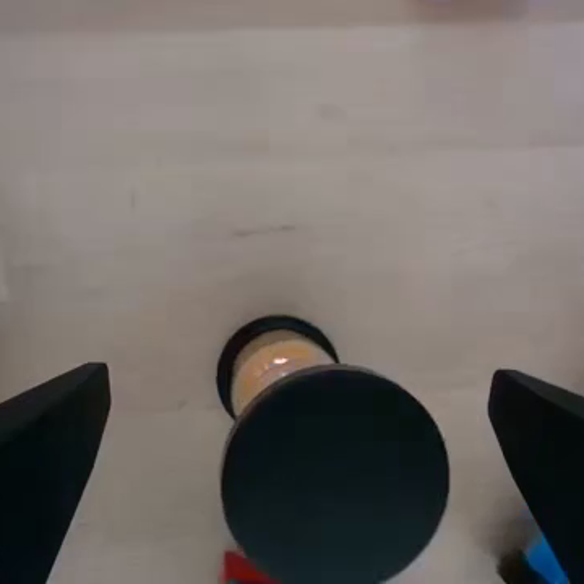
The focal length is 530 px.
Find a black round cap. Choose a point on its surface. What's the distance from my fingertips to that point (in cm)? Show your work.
Where the fingertips would meet: pixel (296, 389), depth ≈ 11.0 cm
Black round cap: pixel (334, 464), depth ≈ 10.7 cm
Ahead = object depth - fingertip depth = 10.7 - 11.0 = -0.3 cm
Right of the fingertips ≈ 0.8 cm
Down from the fingertips ≈ 1.5 cm
Total distance = √(ahead² + right² + down²) = √((-0.3)² + 0.8² + 1.5²) = 1.7 cm
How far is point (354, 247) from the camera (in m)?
0.203
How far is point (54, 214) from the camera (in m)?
0.194
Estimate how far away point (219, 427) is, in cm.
20.6
